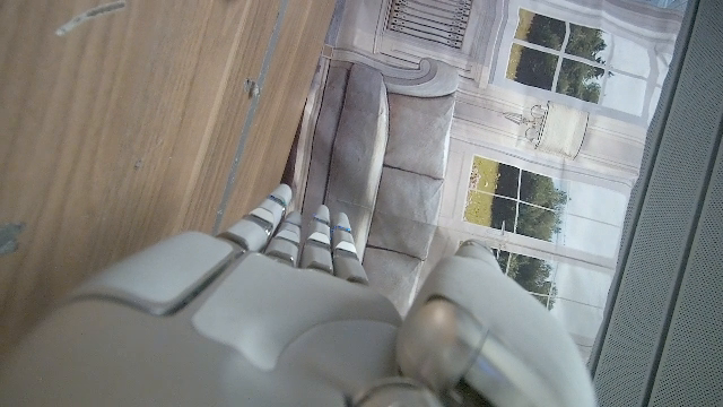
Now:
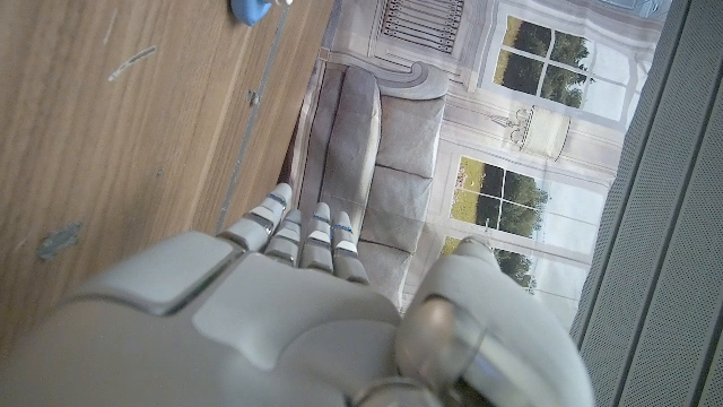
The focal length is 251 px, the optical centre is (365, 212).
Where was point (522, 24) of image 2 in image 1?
[535, 17]
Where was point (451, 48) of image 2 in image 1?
[460, 42]
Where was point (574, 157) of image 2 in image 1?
[593, 155]
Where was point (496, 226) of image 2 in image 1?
[513, 229]
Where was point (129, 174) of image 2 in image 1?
[95, 163]
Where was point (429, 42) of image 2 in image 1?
[438, 37]
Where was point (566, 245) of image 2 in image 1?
[588, 249]
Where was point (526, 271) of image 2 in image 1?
[547, 277]
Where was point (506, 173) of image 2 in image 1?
[522, 173]
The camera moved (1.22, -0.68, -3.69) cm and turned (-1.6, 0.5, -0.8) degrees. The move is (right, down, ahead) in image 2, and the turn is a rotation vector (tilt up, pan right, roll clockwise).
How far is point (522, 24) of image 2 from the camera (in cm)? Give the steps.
In image 1: (535, 17)
Lens distortion: small, but non-square pixels can throw off triangulation
Estimated depth ≈ 62.9 cm
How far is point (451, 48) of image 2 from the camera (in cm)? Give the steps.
In image 1: (460, 42)
Lens distortion: small, but non-square pixels can throw off triangulation
Estimated depth ≈ 62.3 cm
